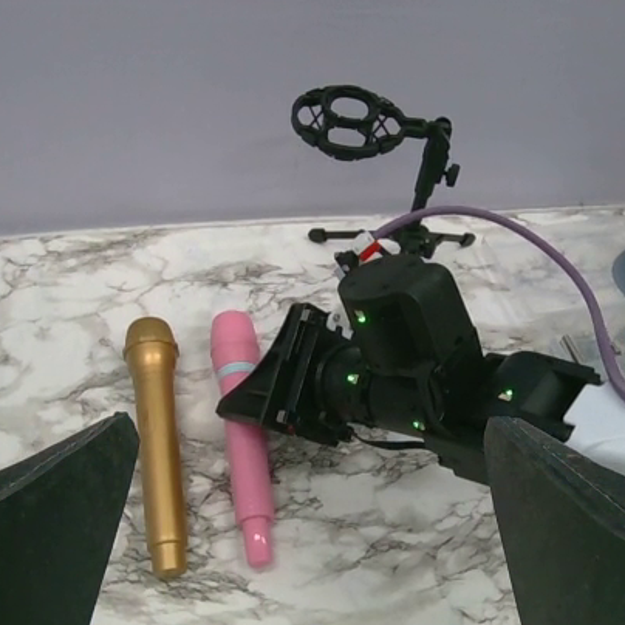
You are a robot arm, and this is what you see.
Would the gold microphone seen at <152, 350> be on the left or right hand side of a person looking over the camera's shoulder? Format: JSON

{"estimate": "left"}

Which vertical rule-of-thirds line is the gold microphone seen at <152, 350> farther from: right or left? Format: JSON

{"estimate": "right"}

